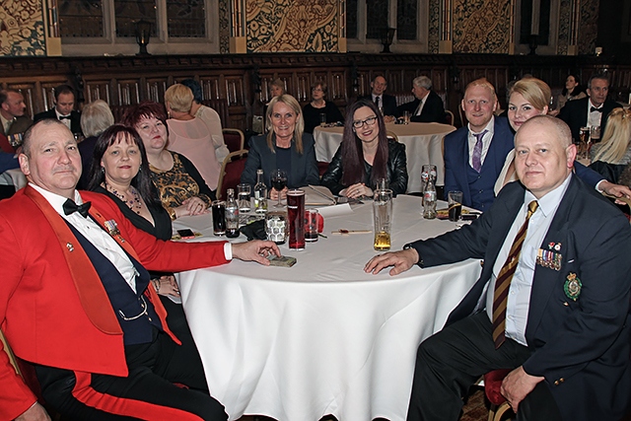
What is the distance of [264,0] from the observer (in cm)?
894

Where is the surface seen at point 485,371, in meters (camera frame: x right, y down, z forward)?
(0.64, 0.60, 2.38)

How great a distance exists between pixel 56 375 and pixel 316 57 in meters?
8.10

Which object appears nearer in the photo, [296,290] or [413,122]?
[296,290]

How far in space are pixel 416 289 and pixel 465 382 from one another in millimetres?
405

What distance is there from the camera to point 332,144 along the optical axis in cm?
695

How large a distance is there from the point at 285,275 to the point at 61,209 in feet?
2.62

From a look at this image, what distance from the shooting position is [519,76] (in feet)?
40.1

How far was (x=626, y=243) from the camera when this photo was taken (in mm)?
2029

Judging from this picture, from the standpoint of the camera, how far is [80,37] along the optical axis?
7762 mm

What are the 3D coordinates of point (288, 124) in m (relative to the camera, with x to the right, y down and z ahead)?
(-0.18, -0.56, 4.13)

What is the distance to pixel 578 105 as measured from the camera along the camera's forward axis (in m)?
6.48

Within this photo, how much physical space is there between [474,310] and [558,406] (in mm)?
580

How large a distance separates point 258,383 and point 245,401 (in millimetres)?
97

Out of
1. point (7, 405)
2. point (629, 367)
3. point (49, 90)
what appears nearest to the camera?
point (7, 405)

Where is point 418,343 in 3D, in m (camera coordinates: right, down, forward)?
(0.39, 0.50, 2.40)

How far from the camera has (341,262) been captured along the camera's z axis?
2.45 m

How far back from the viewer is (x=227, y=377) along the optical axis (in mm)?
2398

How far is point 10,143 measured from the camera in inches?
209

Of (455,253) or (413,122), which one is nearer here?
(455,253)

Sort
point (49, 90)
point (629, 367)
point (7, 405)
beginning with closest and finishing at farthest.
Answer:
1. point (7, 405)
2. point (629, 367)
3. point (49, 90)

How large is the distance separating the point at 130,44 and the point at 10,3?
1.64m

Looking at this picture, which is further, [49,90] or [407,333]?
[49,90]
